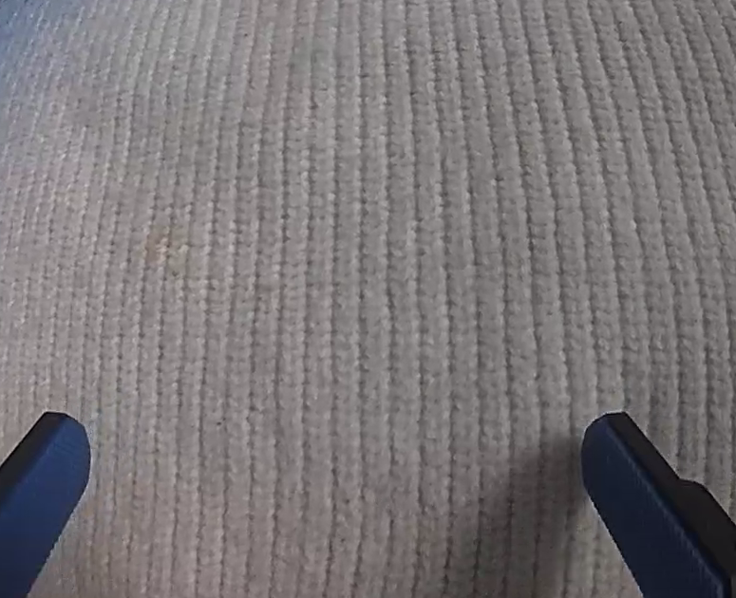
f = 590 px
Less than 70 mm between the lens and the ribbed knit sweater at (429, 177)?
no

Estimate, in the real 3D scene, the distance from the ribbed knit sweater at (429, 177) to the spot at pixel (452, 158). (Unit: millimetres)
7 mm

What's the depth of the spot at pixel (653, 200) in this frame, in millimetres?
114 mm

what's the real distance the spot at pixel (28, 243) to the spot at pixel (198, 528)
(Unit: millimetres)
95 mm

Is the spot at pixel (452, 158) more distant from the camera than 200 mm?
no

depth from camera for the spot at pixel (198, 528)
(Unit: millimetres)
121 mm

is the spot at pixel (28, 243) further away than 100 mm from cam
yes

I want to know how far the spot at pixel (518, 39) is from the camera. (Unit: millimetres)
130 mm

